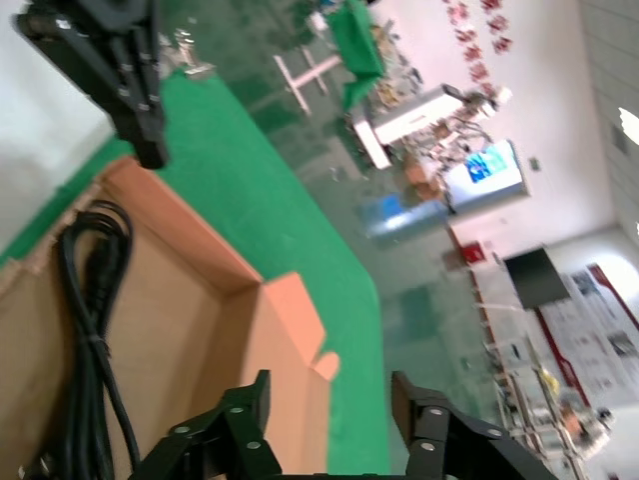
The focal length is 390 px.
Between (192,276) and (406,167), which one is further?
(406,167)

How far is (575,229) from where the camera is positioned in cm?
601.0

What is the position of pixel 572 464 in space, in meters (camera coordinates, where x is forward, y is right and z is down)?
(3.674, 2.386, 2.114)

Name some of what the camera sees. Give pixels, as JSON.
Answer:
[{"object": "long looped strand", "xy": [86, 329]}]

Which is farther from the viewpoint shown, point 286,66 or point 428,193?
point 428,193

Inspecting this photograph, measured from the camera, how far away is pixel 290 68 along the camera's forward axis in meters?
3.52

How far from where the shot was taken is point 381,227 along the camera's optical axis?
13.560ft

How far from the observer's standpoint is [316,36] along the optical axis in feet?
13.48

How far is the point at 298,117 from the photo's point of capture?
335.7cm

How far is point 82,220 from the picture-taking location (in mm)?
302

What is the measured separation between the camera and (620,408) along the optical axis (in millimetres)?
4079

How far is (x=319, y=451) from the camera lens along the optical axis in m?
0.47

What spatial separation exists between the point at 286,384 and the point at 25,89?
1.216 ft

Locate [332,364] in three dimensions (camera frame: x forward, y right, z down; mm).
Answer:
(537, 16, 168)

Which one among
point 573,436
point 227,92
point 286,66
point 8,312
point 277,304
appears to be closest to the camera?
point 8,312

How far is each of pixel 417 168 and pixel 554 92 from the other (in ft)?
6.59

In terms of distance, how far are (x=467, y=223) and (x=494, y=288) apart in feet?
3.87

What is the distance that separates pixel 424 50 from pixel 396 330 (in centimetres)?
388.4
